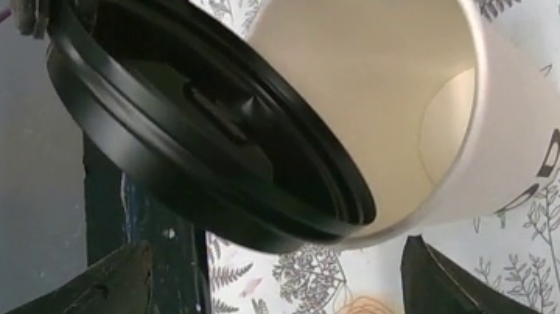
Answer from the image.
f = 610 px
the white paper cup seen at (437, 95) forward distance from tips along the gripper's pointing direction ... 4.7 inches
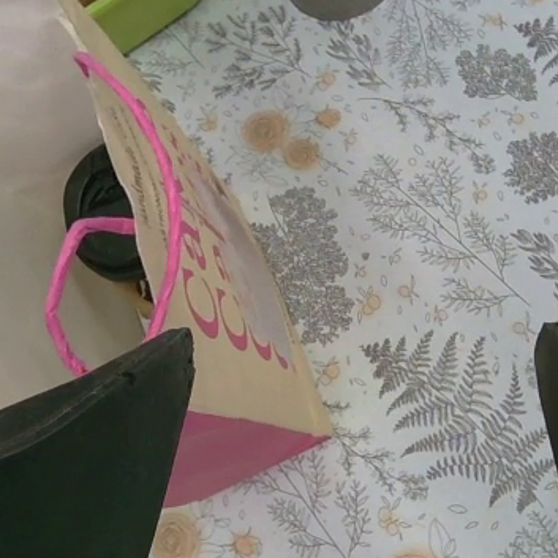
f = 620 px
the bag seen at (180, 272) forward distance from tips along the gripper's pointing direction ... 2.6 inches
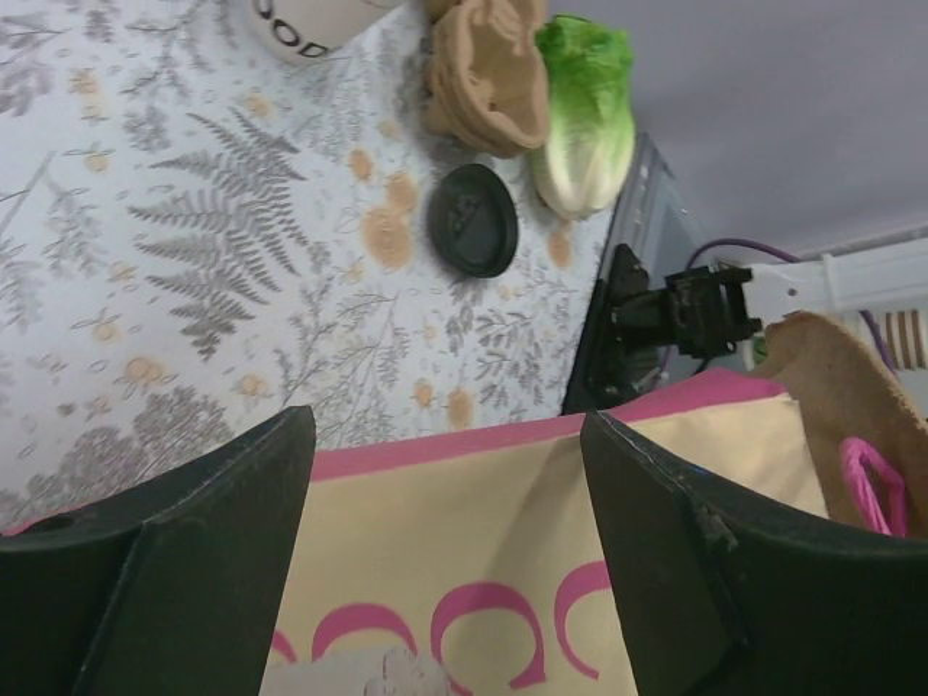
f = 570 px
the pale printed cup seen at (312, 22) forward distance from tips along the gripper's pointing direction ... 11.4 inches
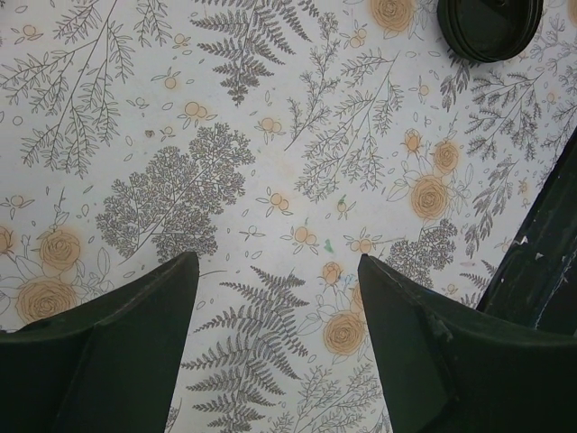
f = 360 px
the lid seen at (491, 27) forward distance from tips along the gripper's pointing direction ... 10.0 inches
